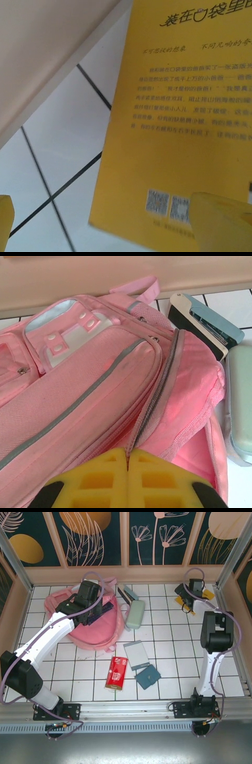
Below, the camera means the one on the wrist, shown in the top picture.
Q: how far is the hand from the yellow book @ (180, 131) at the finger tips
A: 3.0 inches
